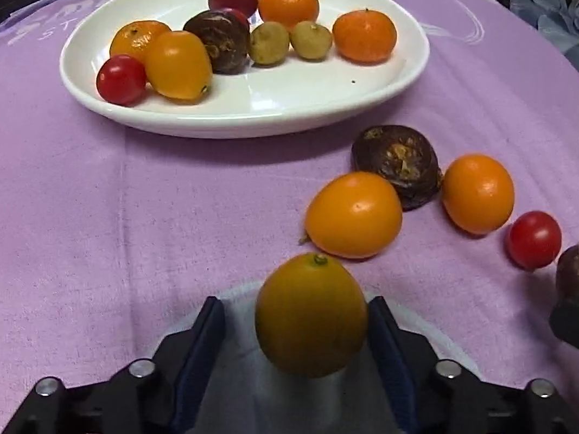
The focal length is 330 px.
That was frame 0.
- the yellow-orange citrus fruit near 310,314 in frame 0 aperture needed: 3.7 cm.
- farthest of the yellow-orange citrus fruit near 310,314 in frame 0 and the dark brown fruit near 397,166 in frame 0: The dark brown fruit.
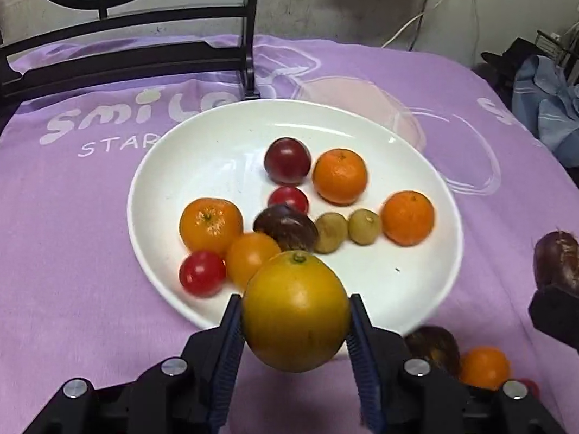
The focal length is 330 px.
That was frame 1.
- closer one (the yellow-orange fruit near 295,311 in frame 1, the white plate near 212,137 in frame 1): The yellow-orange fruit.
